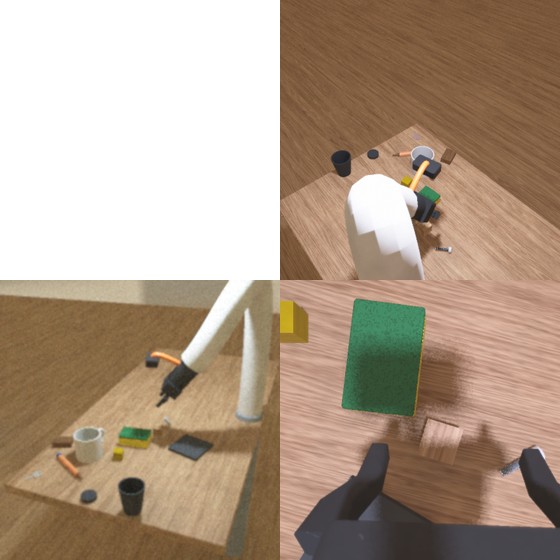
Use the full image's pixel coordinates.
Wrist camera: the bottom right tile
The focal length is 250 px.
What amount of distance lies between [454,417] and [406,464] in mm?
66

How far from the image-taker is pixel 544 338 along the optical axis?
24.6 centimetres

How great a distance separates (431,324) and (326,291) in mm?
106

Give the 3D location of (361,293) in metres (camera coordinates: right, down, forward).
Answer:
(-0.057, -0.123, 0.251)

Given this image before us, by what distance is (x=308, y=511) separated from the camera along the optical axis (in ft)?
0.82

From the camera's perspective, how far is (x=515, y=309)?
24.7 centimetres

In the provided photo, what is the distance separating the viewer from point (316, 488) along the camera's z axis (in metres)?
0.25

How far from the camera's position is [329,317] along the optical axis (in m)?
0.25

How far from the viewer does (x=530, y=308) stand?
0.809 ft

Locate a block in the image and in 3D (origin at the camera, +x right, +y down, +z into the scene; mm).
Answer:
[284,321], at (-116, -84, 225)

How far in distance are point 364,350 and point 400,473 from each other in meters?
0.12

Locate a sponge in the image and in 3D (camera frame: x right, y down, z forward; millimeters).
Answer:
[384,357], at (-29, -52, 215)

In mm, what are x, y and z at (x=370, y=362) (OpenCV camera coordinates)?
(-41, -48, 215)

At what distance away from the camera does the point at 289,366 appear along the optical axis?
252mm

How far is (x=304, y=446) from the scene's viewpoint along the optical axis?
25.2 cm

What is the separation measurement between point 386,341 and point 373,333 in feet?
0.04

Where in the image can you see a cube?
(439, 442)
